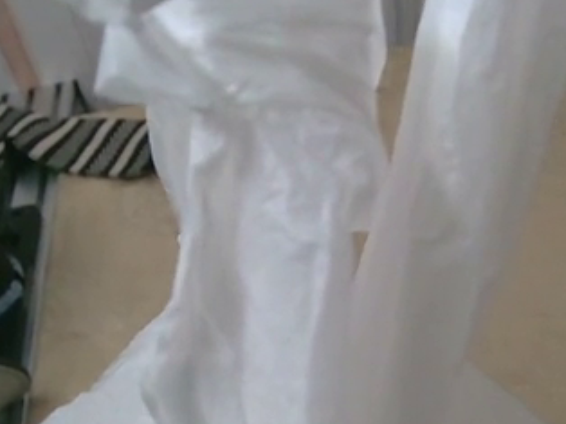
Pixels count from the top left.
the spot at (139, 305) observed depth: 20.2 inches
the spot at (547, 267) depth (from camera): 18.8 inches
the spot at (35, 118) z-depth: 28.5 inches
